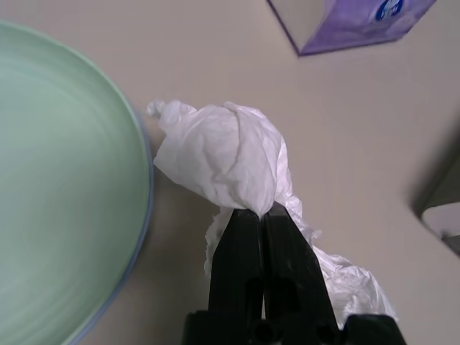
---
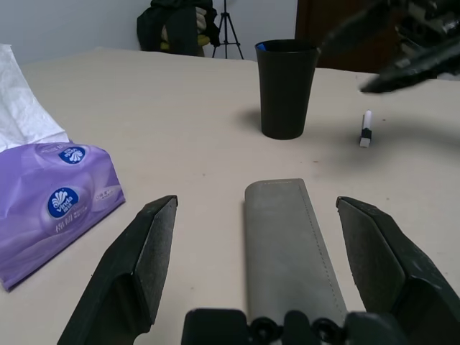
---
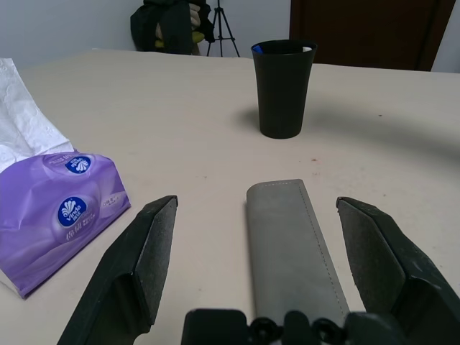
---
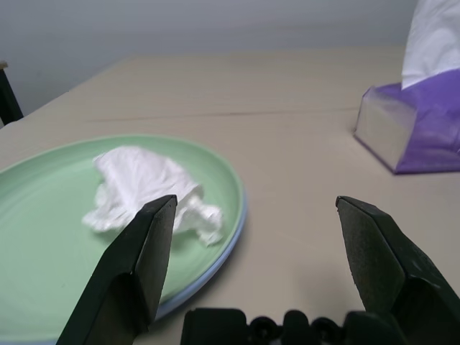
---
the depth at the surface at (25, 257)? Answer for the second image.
20.8 cm
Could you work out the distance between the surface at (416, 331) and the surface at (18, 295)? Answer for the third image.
27.0 cm
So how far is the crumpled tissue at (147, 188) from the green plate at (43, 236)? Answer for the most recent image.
7.8 cm
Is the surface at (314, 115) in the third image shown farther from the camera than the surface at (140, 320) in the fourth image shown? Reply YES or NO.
YES
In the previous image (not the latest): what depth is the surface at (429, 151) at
33.8 cm
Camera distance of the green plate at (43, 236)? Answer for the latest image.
18.7 cm
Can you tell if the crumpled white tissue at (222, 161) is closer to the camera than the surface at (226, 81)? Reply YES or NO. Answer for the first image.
YES
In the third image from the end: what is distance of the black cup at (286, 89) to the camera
34.0 cm
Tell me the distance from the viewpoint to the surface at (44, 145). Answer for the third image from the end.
24.0 cm
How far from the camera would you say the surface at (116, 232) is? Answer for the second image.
25.5 cm
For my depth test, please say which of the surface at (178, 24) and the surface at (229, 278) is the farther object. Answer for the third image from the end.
the surface at (178, 24)
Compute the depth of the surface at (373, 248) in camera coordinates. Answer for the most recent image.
8.8 cm
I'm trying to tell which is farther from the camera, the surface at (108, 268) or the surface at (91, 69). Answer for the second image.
the surface at (91, 69)
